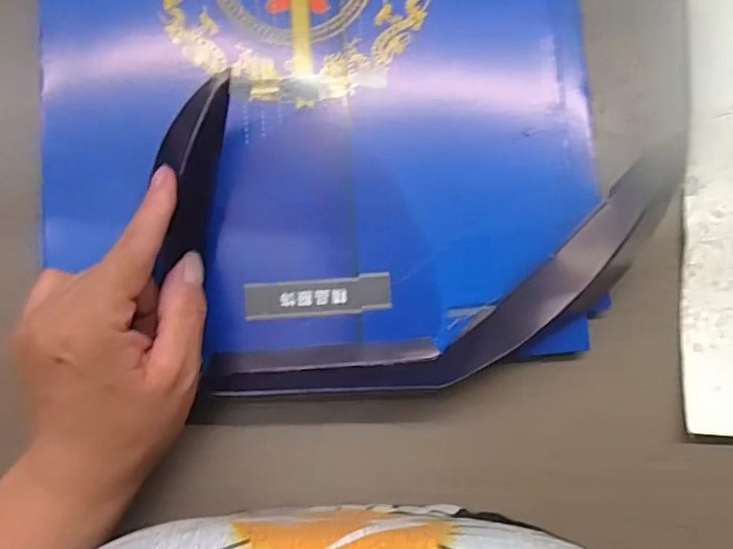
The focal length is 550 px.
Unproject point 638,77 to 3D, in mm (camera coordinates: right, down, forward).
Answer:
(156, -113, 314)

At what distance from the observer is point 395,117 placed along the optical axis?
300 millimetres

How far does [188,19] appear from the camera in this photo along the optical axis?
29.9 centimetres

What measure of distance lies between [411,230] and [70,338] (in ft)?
0.554

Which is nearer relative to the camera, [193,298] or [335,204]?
[193,298]

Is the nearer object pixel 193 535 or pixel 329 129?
pixel 193 535

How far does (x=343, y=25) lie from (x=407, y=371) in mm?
193

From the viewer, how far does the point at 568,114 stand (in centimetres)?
30.0

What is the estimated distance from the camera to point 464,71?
0.302 metres

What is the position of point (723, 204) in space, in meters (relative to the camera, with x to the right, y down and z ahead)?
(0.197, -0.039, 0.302)

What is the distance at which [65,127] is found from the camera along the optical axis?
29.6cm

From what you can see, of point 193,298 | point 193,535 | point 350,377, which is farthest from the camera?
point 350,377

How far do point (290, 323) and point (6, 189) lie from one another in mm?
247

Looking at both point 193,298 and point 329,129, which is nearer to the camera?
point 193,298

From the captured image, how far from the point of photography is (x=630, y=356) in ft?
0.979

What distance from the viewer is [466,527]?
183mm

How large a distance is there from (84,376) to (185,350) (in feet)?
0.137

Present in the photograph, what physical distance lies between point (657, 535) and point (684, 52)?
27.0 centimetres

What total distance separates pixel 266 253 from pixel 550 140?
0.166m

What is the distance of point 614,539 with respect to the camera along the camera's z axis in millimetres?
302

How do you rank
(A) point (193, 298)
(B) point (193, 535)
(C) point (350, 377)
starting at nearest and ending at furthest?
1. (B) point (193, 535)
2. (A) point (193, 298)
3. (C) point (350, 377)

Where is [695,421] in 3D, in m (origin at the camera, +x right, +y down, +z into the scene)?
(0.172, 0.077, 0.286)

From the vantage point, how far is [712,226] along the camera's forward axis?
30.2 cm
